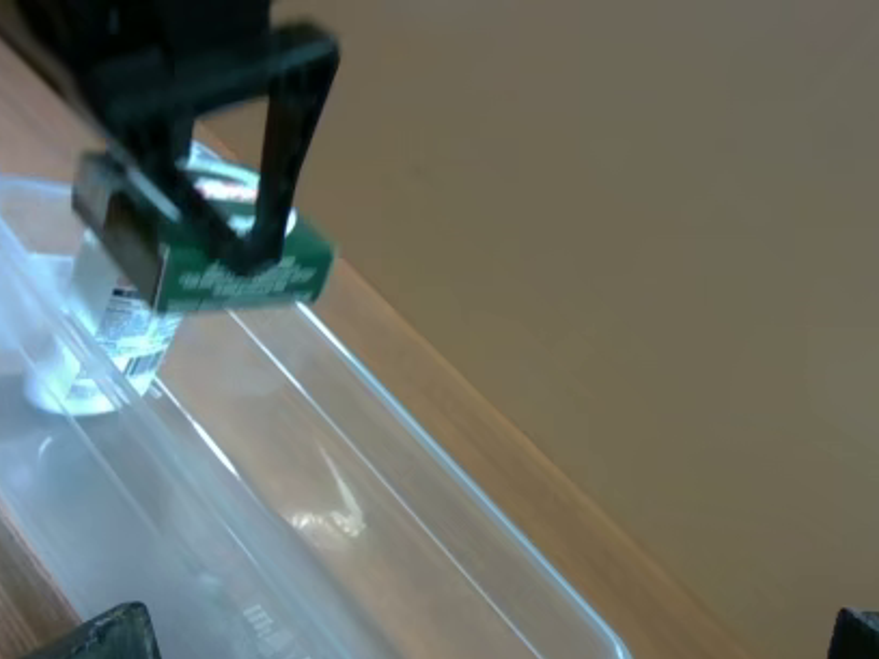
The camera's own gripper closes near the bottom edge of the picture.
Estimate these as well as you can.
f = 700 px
The forward offset of the container @ 386,647 from the gripper's fingertips along the gripper's axis is 19.1 centimetres.
Aligning the fingers with the container @ 386,647, as seen in the wrist camera, takes a vertical move of 19.3 centimetres down.
The left/right gap between the gripper fingers and the container @ 386,647 measures 6.4 centimetres left.
